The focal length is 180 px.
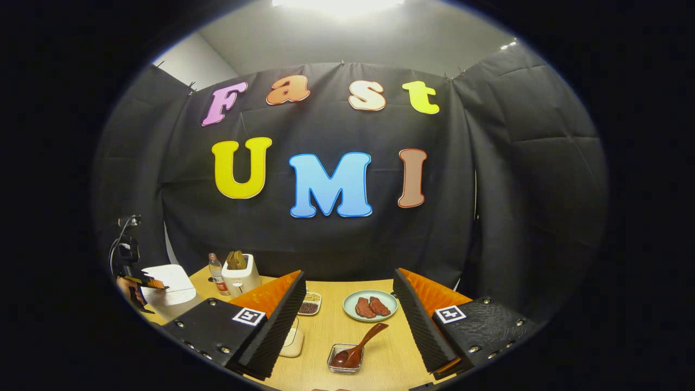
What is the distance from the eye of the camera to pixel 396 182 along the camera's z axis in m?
0.760

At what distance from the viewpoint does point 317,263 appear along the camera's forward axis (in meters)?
0.750

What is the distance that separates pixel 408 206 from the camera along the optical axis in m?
0.777

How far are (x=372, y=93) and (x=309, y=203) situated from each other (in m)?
0.700

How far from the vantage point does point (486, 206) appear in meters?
0.644

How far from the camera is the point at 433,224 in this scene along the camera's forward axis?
79.6cm

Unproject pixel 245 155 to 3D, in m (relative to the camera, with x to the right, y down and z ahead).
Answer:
(-0.478, -0.230, 0.683)

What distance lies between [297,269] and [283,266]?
68 millimetres

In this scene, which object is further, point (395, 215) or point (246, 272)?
point (395, 215)

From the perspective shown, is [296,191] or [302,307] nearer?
[302,307]

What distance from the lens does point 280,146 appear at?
704 mm

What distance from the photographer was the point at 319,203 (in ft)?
2.413

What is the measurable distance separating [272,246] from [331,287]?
0.339 metres

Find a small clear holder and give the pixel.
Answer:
(343,363)

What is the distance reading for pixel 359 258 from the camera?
2.523 ft

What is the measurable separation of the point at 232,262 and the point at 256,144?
0.584 m

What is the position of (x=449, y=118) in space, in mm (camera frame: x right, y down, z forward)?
(568, -510, 760)

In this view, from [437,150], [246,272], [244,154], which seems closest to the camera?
[246,272]

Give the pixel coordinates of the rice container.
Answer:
(293, 342)
